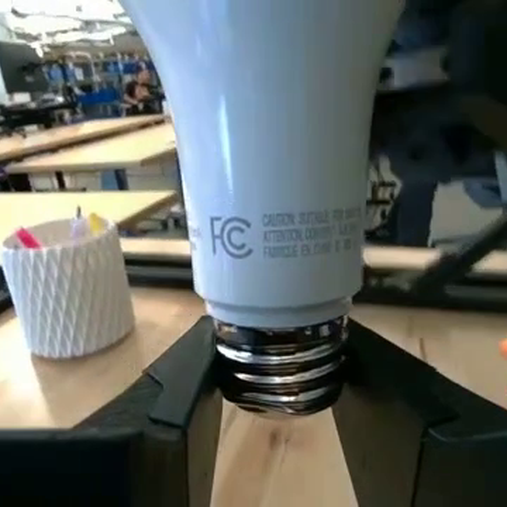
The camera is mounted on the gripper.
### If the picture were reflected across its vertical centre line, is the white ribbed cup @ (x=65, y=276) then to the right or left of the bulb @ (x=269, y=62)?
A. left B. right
B

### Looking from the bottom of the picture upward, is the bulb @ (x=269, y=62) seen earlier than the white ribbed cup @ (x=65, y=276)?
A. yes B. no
B

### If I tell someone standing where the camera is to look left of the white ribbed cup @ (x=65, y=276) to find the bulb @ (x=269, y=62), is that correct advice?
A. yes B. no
B

